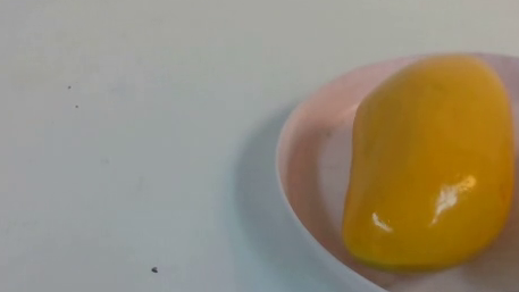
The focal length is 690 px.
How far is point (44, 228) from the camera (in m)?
0.304
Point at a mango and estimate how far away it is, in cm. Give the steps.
Pixel: (432, 169)
Edge pixels: (352, 156), (512, 169)
Span in pixels = √((512 − 352)² + (169 − 156)²) = 161 px
Real span ≈ 6.0 cm
Depth = focal length × real span / span in pixels = 690 × 6.0 / 161 = 25.7 cm
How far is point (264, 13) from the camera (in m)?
0.444
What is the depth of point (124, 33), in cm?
42.8
